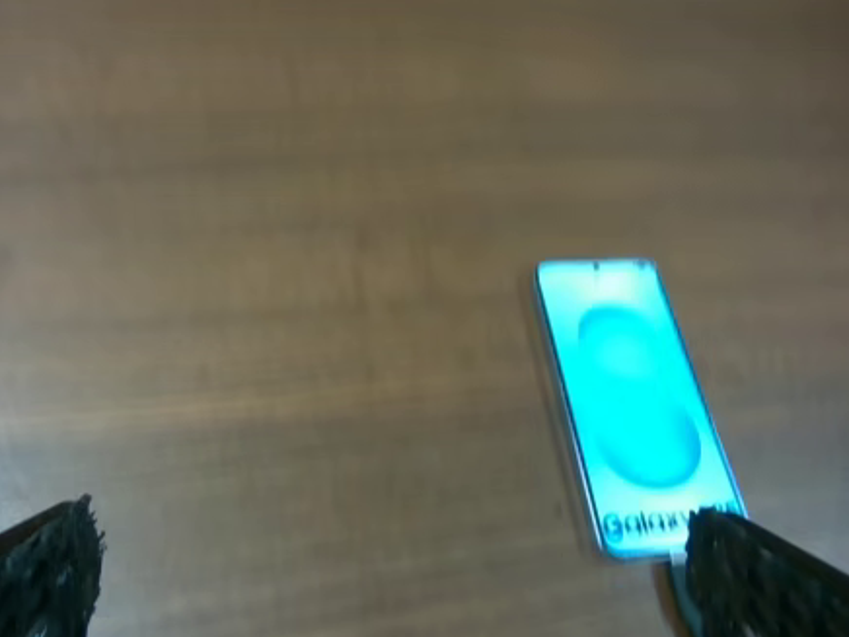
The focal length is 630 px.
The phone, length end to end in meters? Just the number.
0.147
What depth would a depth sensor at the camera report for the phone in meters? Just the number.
0.285
